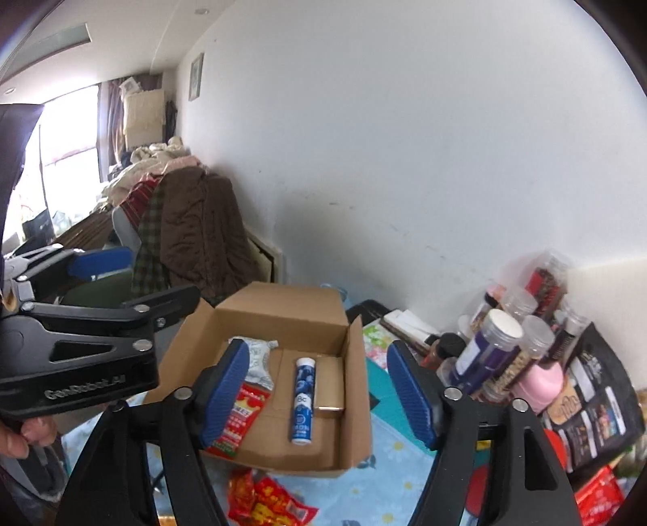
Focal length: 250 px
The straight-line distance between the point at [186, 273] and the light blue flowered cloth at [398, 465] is 79.1 centimetres.
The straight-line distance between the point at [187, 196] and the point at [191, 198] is 1.7 centimetres.
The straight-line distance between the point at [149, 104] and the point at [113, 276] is 233.5 centimetres.
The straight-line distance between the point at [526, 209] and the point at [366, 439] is 43.3 centimetres.
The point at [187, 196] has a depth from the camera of 70.9 centimetres.
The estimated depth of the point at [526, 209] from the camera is 30.8 centimetres.
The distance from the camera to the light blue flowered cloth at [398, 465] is 28.5 centimetres.
